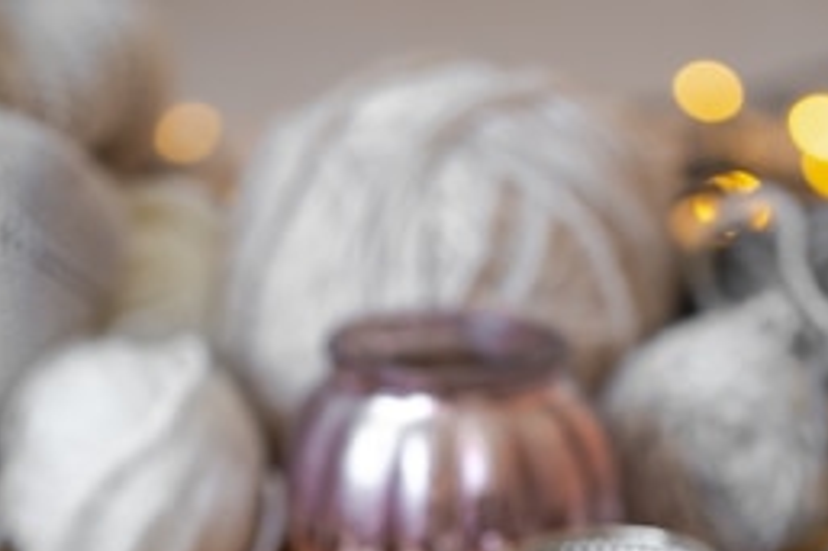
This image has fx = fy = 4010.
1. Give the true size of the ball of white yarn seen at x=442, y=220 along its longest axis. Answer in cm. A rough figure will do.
Judging from the image, the ball of white yarn seen at x=442, y=220 is about 11 cm long.
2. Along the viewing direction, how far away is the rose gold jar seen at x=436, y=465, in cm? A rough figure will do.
The depth of the rose gold jar seen at x=436, y=465 is 100 cm.
